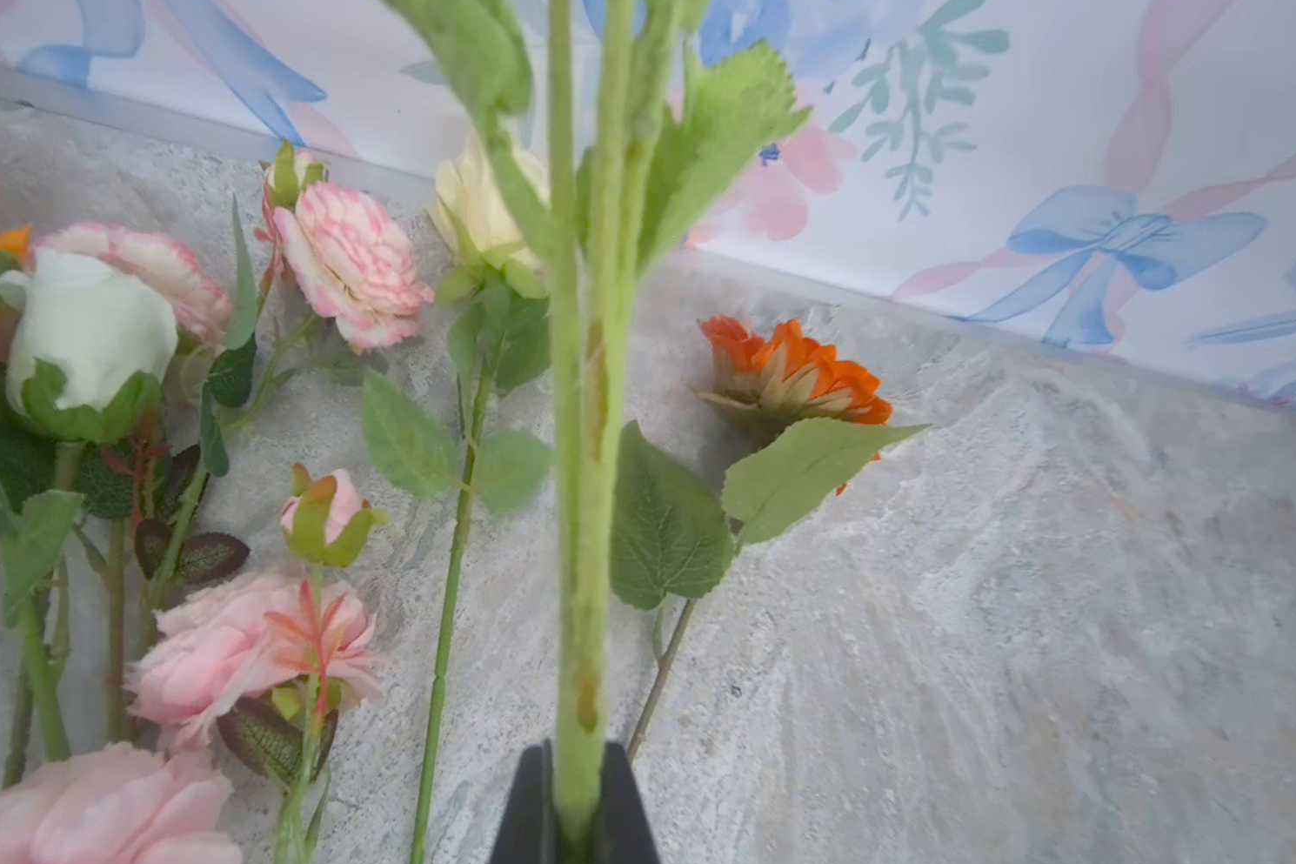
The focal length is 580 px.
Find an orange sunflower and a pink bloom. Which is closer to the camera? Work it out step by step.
Orange sunflower: pixel (782, 380), depth ≈ 26.2 cm
Pink bloom: pixel (97, 862), depth ≈ 13.1 cm
Comparison: 13.1 < 26.2
Closer: pink bloom
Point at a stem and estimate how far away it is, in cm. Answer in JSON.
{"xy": [486, 373], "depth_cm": 27.0}
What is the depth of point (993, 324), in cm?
42.4
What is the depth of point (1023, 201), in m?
0.344
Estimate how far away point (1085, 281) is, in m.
0.394
